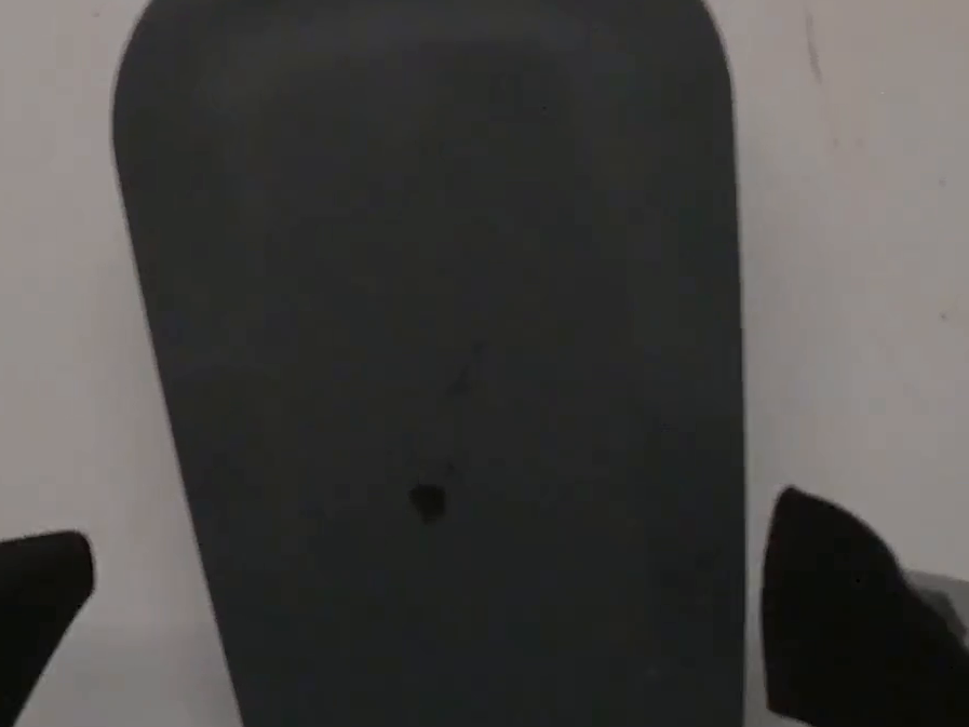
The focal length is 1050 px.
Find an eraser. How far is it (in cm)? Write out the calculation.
Position in the image: (439, 403)
Opposite edges: (172, 432), (743, 380)
Span in the image = √((743 − 172)² + (432 − 380)²) = 573 px
Actual span ≈ 5.9 cm
Distance = focal length × actual span ÷ span in the image = 1050 × 5.9 ÷ 573 = 10.8 cm
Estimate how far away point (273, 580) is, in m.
0.11
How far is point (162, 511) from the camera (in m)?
0.14
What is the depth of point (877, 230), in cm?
12.0
